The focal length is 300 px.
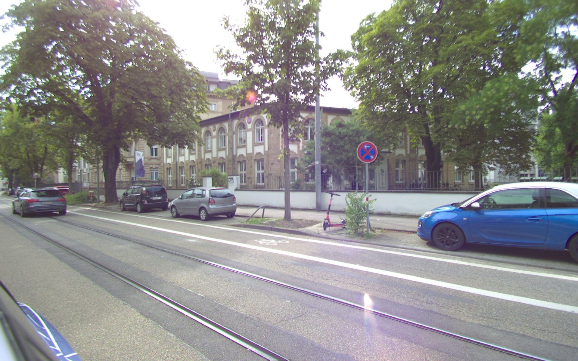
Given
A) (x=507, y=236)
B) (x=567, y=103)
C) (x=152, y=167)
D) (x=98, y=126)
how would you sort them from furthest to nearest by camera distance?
1. (x=152, y=167)
2. (x=98, y=126)
3. (x=567, y=103)
4. (x=507, y=236)

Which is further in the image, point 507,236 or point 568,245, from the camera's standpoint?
point 507,236

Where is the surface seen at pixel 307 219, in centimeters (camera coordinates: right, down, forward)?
(90, 151, 1165)

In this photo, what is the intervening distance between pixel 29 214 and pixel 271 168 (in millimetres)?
15897

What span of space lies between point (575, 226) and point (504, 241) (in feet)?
3.60

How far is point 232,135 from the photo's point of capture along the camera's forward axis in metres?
29.1

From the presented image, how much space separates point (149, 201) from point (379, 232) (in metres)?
13.4

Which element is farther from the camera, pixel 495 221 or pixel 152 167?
pixel 152 167

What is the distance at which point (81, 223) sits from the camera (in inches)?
486

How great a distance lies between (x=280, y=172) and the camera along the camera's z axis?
84.0ft

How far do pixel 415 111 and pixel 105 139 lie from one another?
22.8m

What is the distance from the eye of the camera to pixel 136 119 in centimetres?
1900

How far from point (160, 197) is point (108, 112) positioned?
32.3 feet

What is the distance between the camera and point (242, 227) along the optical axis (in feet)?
36.5

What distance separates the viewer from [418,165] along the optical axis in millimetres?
30796

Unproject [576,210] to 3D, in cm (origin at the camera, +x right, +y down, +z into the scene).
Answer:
(524, 54, 540)

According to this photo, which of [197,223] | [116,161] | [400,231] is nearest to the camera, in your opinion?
[400,231]

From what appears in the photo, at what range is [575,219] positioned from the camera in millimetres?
5337

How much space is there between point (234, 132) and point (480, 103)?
20.3 metres

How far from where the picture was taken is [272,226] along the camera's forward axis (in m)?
10.1

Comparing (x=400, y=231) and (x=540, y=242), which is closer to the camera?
(x=540, y=242)

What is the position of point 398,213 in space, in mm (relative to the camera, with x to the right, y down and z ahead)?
(4613, 1348, 12190)

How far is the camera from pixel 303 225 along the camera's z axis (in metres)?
10.2
